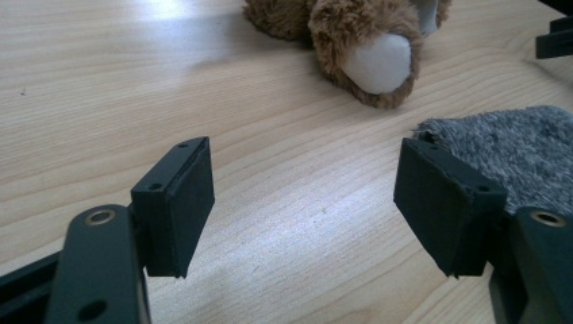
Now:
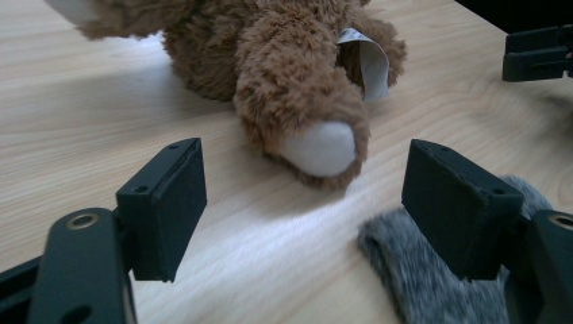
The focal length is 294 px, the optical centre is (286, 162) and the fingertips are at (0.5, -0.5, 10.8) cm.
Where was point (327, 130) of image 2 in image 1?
[391, 41]
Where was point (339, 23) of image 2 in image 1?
out of view
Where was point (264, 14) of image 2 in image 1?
out of view
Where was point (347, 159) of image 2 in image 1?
[403, 74]
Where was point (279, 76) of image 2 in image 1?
out of view
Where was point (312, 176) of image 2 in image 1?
[370, 93]
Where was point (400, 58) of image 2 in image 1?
[446, 3]
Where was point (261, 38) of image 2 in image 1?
out of view
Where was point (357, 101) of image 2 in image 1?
[415, 19]
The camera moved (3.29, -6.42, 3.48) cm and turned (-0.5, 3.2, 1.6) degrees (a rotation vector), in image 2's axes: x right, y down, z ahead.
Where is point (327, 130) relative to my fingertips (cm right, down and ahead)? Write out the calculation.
Match in image 1: (391, 41)
Lens distortion: small
Without the rotation = (391, 41) rotated by (0.5, -3.2, -1.6) degrees = (370, 38)
Parallax in y = 38 - 130 = -92 px
Pixels from centre = 38 - 162 = -124 px
Depth = (focal length * move down - pixels from centre * move ahead) / parallax = (294 * (-6.42) - (-124) * 3.48) / (-92) = (-1887.48 - (-431.52)) / (-92) = -1455.96 / (-92) = 15.8 cm
Right of the camera = (x - centre x) * depth / focal length = (327 - 286) * 15.8 / 294 = 2.2 cm
Down from the camera = (y - centre y) * depth / focal length = (130 - 162) * 15.8 / 294 = -1.7 cm
Offset = (right, down, depth) - fingertips = (2.2, -1.7, 15.8) - (0.5, -0.5, 10.8) = (1.7, -1.2, 5.0) cm
Is that point where the fingertips would close? no
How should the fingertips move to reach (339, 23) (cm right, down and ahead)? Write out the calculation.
Match in image 1: out of view, so can't triangulate
Depth: about 19.7 cm
Right of the camera = (x - centre x) * depth / focal length = (339 - 286) * 19.7 / 294 = 3.6 cm
Down from the camera = (y - centre y) * depth / focal length = (23 - 162) * 19.7 / 294 = -9.3 cm
Offset = (right, down, depth) - fingertips = (3.6, -9.3, 19.7) - (0.5, -0.5, 10.8) = (3.1, -8.8, 8.9) cm
Is that point where the fingertips would close? no
